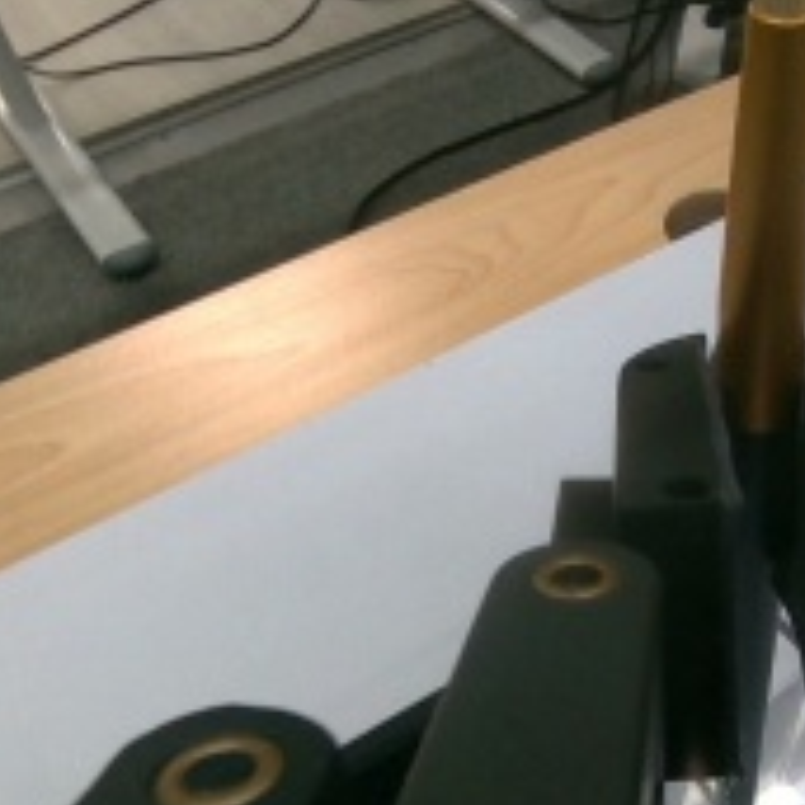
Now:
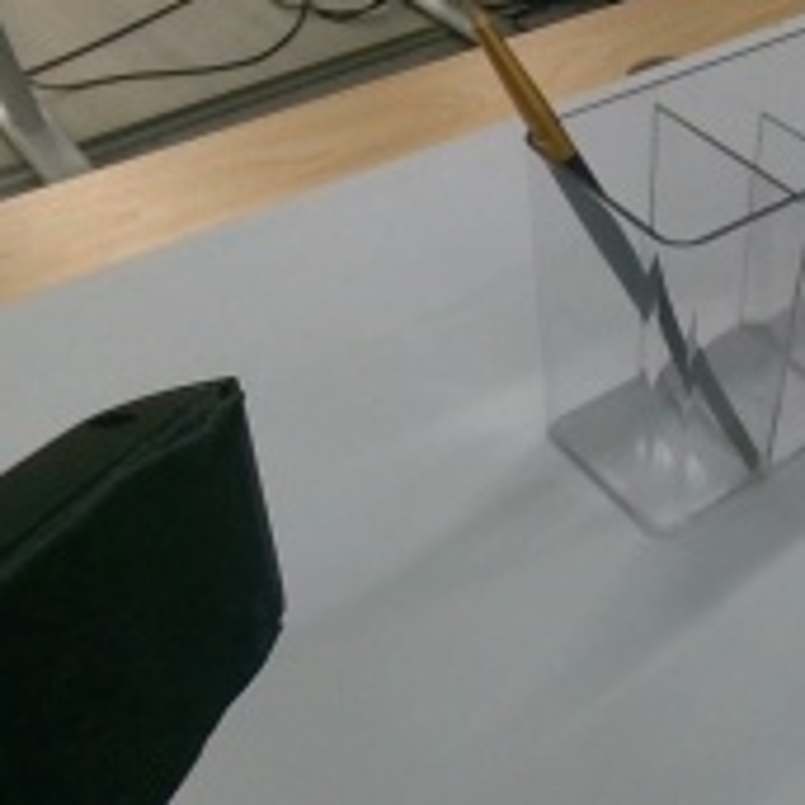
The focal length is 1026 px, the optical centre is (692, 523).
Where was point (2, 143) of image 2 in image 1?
[3, 139]
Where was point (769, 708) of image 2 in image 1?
out of view
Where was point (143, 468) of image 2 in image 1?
on the gripper
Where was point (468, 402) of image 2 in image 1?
out of view
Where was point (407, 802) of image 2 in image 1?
out of view
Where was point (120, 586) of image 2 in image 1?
on the gripper
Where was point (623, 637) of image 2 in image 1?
out of view
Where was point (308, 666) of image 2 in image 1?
out of view
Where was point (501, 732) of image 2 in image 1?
out of view
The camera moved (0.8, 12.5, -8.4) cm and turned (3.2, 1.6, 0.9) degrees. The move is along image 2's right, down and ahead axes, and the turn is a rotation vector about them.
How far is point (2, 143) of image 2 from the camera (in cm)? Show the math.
Same point in image 1: (3, 139)
Lens distortion: too large to triangulate
Estimated depth ≈ 158.3 cm
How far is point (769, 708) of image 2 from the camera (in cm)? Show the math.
Same point in image 1: out of view, so can't triangulate
Estimated depth ≈ 26.3 cm
